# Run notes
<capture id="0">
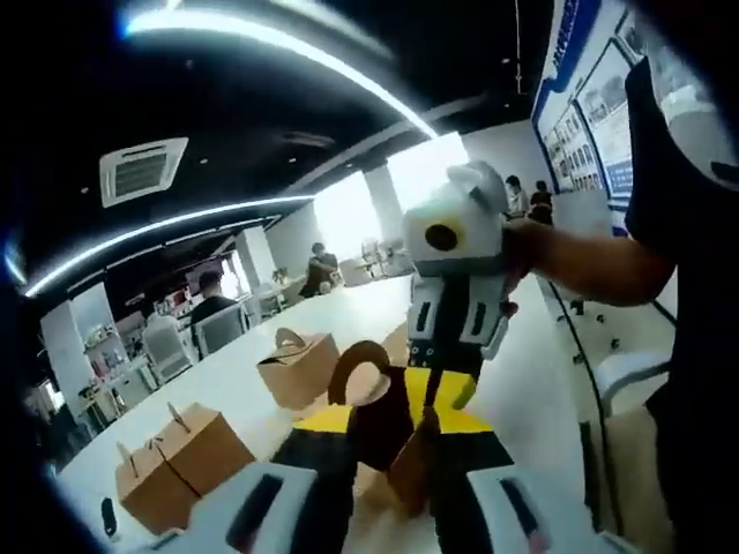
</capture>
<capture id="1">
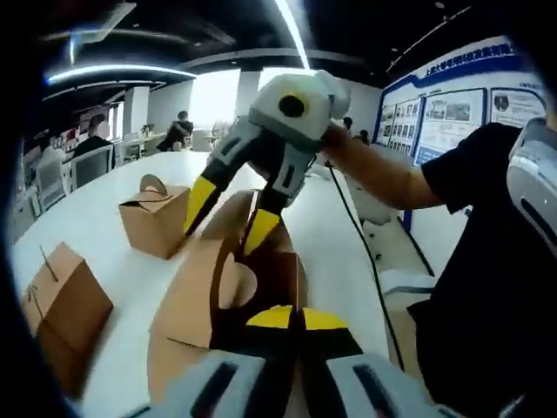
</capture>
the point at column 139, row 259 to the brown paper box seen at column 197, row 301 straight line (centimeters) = 21
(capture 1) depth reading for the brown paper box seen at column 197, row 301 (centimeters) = 10
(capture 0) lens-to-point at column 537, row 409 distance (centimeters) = 19
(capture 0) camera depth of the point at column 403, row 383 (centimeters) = 17
